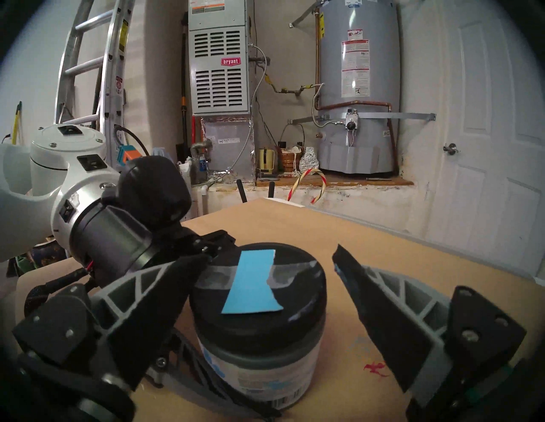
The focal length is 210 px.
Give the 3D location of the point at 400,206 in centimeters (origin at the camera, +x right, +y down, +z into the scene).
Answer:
(94.3, 0.1, 141.5)

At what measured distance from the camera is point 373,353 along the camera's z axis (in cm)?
14.1

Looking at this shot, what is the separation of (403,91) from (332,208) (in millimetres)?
1066

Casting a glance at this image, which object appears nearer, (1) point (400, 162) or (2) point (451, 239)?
(2) point (451, 239)

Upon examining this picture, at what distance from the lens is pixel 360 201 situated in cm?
139.5

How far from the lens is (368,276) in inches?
3.26

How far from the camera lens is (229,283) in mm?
109

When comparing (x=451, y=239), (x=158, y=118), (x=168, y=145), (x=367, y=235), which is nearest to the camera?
(x=367, y=235)

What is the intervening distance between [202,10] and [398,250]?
154.4 cm

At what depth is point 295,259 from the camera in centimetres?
12.4

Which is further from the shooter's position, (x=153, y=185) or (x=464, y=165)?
(x=464, y=165)

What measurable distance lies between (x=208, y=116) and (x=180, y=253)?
4.412 ft

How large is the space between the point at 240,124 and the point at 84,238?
1410 mm

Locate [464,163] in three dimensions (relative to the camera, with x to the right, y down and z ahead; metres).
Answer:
(1.084, -0.236, 0.972)

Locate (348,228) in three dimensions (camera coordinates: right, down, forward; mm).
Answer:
(130, 38, 335)

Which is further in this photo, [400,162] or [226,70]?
[400,162]

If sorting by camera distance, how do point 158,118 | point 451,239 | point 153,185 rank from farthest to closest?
point 158,118 > point 451,239 > point 153,185

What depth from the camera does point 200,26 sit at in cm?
105.3

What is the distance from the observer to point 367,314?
0.081 metres

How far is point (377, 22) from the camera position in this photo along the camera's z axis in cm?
114.7

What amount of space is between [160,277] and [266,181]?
1.366 meters

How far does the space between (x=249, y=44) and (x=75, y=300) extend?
4.861 feet

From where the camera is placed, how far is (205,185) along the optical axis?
1388 millimetres
